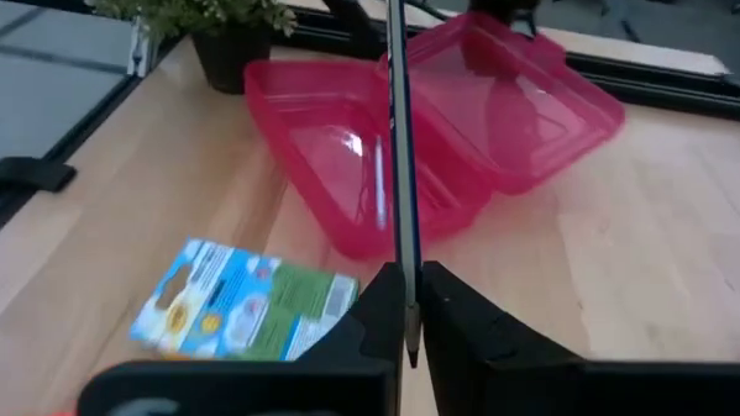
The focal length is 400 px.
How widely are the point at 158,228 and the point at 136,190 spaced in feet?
0.152

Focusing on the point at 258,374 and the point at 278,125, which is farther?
the point at 278,125

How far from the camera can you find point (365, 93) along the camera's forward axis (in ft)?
1.338

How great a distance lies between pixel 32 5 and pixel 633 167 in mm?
715

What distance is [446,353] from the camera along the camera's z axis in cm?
7.7

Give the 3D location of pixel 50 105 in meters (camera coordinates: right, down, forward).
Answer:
(-0.299, -0.096, 0.369)

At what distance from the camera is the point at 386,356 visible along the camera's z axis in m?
0.059

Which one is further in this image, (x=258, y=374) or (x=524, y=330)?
(x=524, y=330)

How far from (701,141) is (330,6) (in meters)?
0.442

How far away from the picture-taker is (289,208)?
0.321 meters

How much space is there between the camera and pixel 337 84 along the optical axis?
1.321 ft

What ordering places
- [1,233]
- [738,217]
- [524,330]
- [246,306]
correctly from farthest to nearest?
[738,217] → [1,233] → [246,306] → [524,330]

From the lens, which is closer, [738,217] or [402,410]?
[402,410]

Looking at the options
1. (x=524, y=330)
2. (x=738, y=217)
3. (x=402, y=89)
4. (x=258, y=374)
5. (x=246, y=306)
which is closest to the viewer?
(x=258, y=374)

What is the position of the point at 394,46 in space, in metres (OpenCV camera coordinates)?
(0.008, -0.054, 0.134)

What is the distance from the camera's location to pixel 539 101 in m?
0.370

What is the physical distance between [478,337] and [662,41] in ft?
10.652

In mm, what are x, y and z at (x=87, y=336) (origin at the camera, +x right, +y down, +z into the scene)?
(-170, 77, 237)

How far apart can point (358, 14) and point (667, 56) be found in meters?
0.448

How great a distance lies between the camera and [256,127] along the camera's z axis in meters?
0.380

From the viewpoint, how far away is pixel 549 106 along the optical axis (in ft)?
1.191

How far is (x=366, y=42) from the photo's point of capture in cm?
46.4

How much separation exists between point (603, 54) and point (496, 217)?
366 mm
